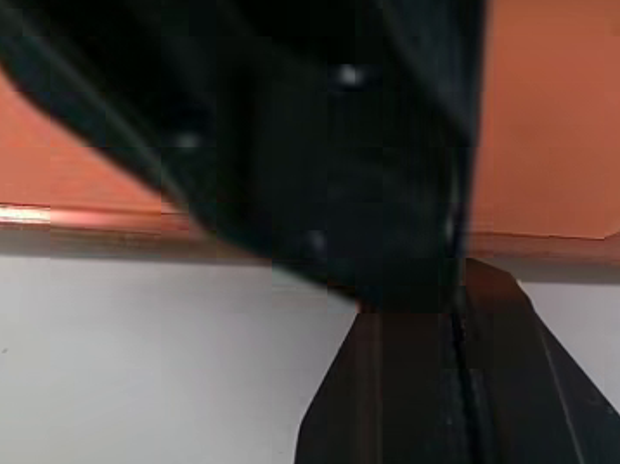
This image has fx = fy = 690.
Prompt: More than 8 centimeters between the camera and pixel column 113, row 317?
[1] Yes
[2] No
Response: 1

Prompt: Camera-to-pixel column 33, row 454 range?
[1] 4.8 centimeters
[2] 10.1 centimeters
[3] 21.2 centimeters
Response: 2

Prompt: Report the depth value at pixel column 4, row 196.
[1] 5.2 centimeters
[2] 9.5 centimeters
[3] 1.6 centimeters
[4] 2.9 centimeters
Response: 2

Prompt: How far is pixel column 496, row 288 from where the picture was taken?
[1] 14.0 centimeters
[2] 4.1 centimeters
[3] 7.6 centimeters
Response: 3

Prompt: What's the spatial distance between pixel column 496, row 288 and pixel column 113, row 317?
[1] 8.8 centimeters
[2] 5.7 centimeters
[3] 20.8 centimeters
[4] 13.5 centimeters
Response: 2

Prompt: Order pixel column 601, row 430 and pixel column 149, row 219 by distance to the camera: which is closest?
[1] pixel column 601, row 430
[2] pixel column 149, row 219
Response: 1

